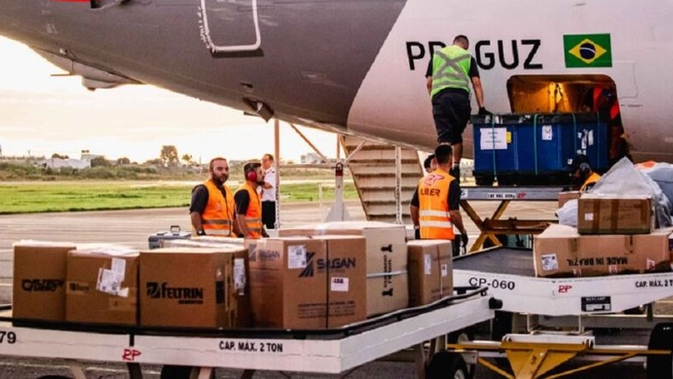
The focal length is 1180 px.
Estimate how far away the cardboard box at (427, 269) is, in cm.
634.4
